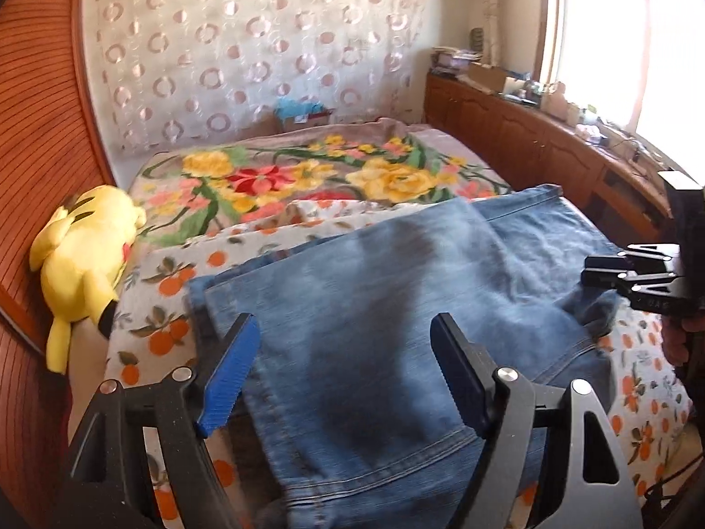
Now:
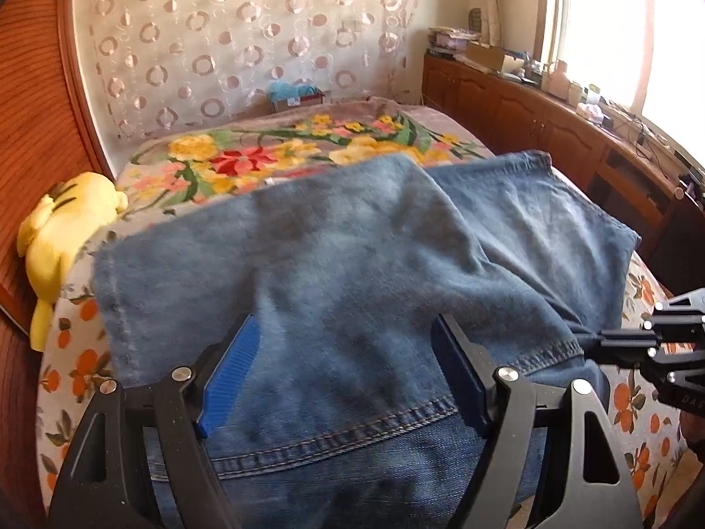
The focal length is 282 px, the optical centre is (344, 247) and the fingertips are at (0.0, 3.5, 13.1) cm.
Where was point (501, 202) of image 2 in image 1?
[525, 232]
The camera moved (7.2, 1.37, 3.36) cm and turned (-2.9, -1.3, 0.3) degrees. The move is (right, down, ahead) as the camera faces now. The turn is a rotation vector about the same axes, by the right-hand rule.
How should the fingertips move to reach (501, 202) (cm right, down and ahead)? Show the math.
Same point in image 1: (525, 232)
Lens distortion: too large to triangulate
Depth ≈ 25.9 cm
Right of the camera ≈ 16.3 cm
Down from the camera ≈ -4.8 cm
From the fingertips = (right, down, depth) - fingertips = (16.3, -4.8, 25.9) - (0.0, 3.5, 13.1) = (16.3, -8.3, 12.8) cm
Is that point where the fingertips would close? no
